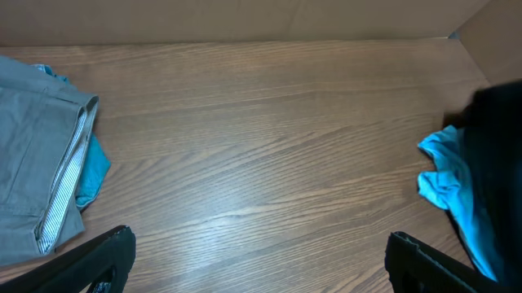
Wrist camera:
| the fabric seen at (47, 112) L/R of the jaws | left |
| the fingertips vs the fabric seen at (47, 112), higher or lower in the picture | lower |
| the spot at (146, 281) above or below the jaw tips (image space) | below |
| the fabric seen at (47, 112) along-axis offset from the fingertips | 10 inches |
